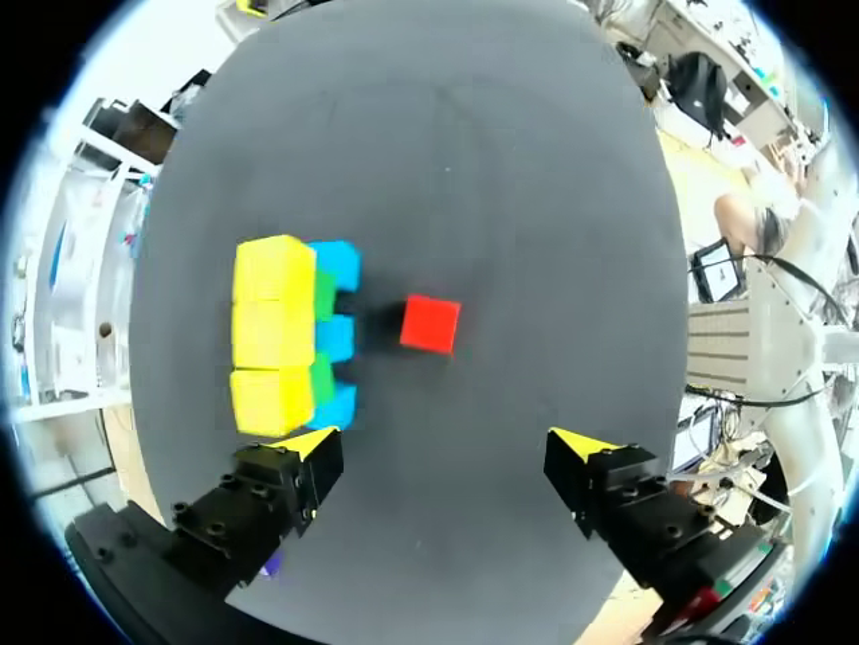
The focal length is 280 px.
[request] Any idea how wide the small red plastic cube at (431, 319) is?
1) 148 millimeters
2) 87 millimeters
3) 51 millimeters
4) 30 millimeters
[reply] 4
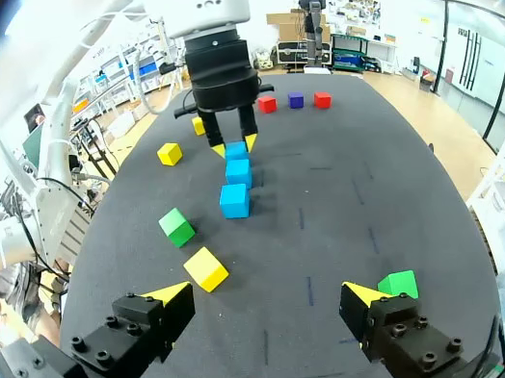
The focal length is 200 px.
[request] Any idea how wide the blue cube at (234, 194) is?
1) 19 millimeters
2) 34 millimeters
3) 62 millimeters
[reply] 2
